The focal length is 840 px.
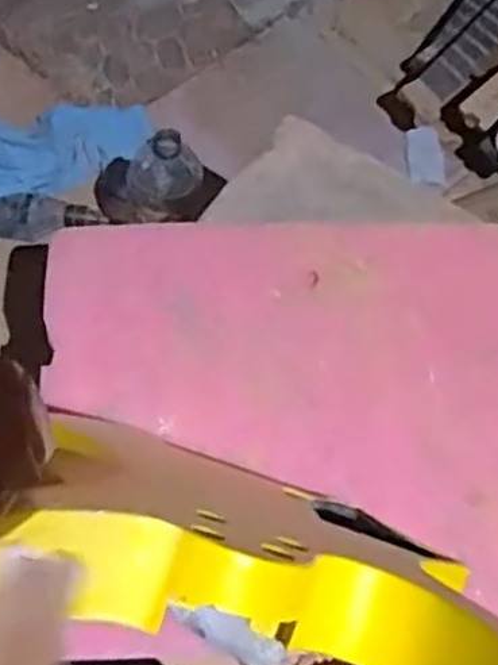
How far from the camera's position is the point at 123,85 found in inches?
50.08

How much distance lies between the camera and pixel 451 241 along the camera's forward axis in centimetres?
72.1

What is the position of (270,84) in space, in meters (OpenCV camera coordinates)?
(0.033, -0.389, 1.298)

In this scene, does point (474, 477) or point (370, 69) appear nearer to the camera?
point (474, 477)

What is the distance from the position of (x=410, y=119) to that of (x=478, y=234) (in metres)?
0.587

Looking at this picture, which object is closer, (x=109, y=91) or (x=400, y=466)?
(x=400, y=466)

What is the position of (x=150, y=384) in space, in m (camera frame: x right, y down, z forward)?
(-0.078, 0.040, 0.658)

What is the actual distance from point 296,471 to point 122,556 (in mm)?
340

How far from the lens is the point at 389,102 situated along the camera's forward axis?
1270mm

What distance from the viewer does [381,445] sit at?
0.677 meters

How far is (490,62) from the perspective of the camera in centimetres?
125.9

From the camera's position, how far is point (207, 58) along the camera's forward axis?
129.9 centimetres

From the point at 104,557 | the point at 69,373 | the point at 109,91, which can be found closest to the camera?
the point at 104,557

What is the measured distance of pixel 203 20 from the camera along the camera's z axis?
130.8 cm

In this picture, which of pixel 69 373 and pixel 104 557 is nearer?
pixel 104 557

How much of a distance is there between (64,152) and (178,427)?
0.624 metres

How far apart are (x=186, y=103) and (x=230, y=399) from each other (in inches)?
28.85

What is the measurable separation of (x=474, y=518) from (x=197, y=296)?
268 mm

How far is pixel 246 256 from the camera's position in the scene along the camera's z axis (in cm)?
70.2

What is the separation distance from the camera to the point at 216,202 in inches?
29.39

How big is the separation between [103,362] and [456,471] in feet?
0.934

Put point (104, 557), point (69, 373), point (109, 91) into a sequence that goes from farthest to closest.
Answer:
point (109, 91) > point (69, 373) > point (104, 557)

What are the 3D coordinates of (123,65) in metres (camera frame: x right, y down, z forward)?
(-0.197, -0.420, 1.279)
